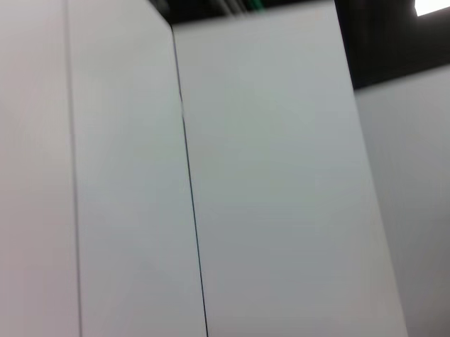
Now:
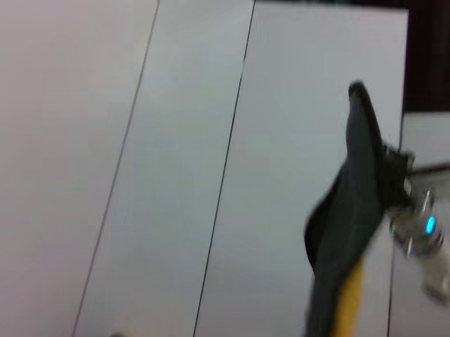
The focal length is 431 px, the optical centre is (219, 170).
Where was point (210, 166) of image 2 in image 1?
[179, 239]
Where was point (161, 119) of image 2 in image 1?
[112, 222]
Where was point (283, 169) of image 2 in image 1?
[257, 216]
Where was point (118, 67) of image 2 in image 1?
[44, 194]
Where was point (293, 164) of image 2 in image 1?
[265, 208]
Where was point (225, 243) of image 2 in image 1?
[218, 315]
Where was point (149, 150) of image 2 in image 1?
[108, 264]
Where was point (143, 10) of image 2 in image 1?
[55, 115]
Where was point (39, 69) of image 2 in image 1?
out of view
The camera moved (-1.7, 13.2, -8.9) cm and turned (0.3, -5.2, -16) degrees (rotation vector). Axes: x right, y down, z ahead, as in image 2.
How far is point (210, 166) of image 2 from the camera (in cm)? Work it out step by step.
In image 1: (179, 239)
Lens distortion: small
Corrected for the turn = (179, 239) rotated by (-0.3, 5.2, 16) degrees = (200, 233)
Shift in y = 233 − 166 = 67 px
Pixels from centre = 233 − 170 = 63 px
Depth = (focal length × move down − pixels from centre × move ahead) ÷ shift = (431 × 13.2 − 63 × (-8.9)) ÷ 67 = (5689.2 − (-560.7)) ÷ 67 = 6249.9 ÷ 67 = 93.3 cm
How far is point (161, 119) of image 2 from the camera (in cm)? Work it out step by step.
In image 1: (112, 222)
Lens distortion: small
Corrected for the turn = (112, 222) rotated by (-0.3, 5.2, 16) degrees = (142, 198)
Shift in y = 198 − 119 = 79 px
Pixels from centre = 198 − 170 = 28 px
Depth = (focal length × move down − pixels from centre × move ahead) ÷ shift = (431 × 13.2 − 28 × (-8.9)) ÷ 79 = (5689.2 − (-249.2)) ÷ 79 = 5938.4 ÷ 79 = 75.2 cm
